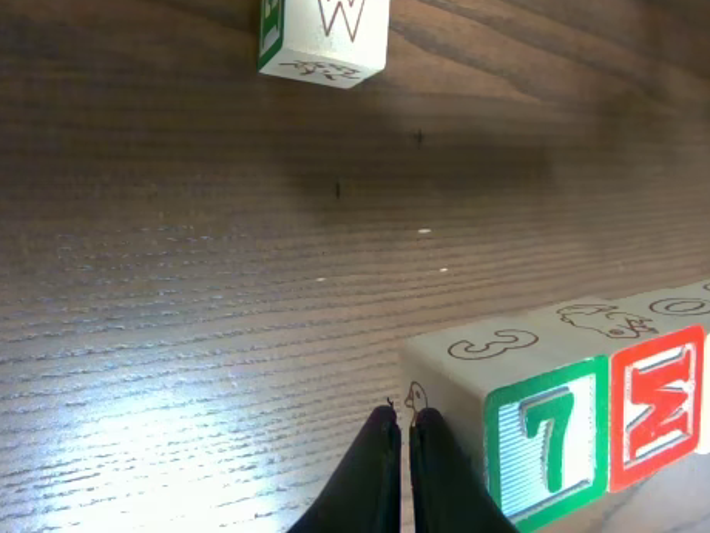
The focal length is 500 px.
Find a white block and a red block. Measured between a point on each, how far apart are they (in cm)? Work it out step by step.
White block: pixel (323, 13), depth ≈ 13.6 cm
Red block: pixel (656, 370), depth ≈ 9.6 cm
Offset in the image plane ≈ 11.3 cm
Depth offset = 13.6 - 9.6 = 4.0 cm
Total distance = √(offset in the image plane² + depth offset²) = √(11.3² + 4.0²) = 12.0 cm
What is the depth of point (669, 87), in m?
0.26
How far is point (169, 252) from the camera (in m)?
0.15
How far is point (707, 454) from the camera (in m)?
0.32
